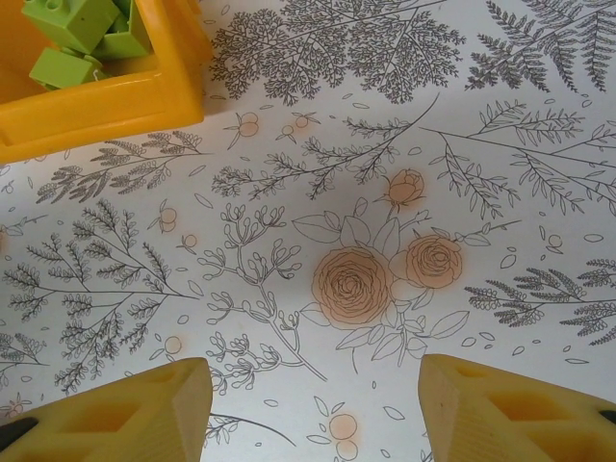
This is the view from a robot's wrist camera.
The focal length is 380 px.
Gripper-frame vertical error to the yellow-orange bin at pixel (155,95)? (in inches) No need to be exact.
Up 2 inches.
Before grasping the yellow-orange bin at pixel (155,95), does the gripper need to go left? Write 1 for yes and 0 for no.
1
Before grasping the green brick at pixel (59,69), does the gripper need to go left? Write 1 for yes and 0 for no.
1
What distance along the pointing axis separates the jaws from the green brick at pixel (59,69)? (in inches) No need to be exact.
Approximately 6 inches.
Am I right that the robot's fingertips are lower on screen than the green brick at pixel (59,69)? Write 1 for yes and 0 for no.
1.
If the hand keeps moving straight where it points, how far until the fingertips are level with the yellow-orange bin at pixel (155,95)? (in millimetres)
Approximately 121 millimetres.
